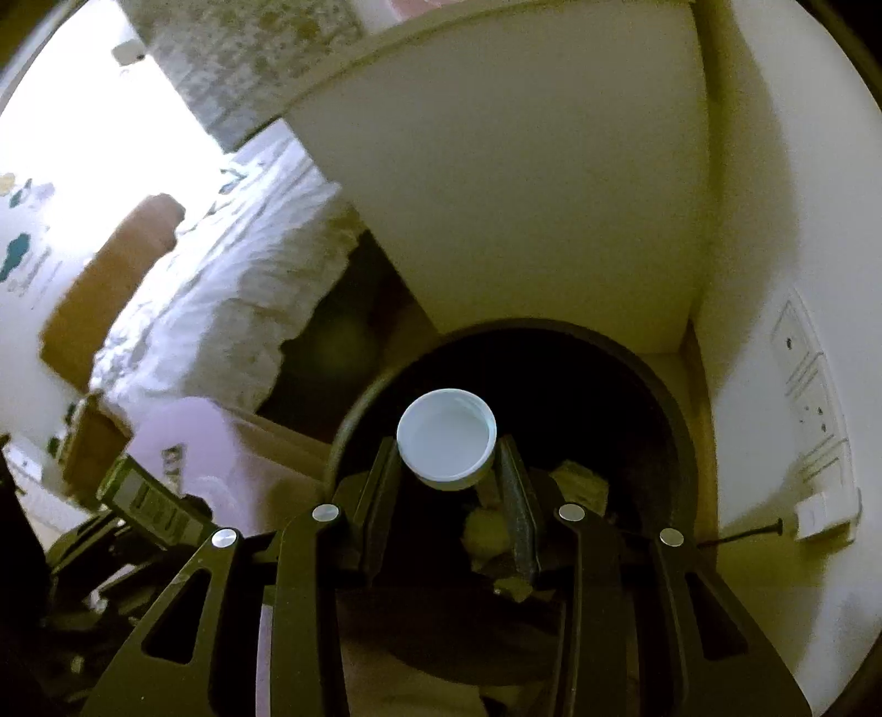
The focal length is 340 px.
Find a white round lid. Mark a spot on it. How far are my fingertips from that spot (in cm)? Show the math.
Where the fingertips would meet: pixel (446, 461), depth ≈ 12.9 cm
White round lid: pixel (445, 439), depth ≈ 11.8 cm
Ahead = object depth - fingertip depth = 11.8 - 12.9 = -1.1 cm
Right of the fingertips ≈ 0.0 cm
Down from the fingertips ≈ -1.1 cm
Straight-line distance = √(ahead² + right² + down²) = √((-1.1)² + 0.0² + (-1.1)²) = 1.6 cm
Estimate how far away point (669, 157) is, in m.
0.34
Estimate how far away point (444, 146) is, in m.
0.41
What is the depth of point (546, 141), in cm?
37.7
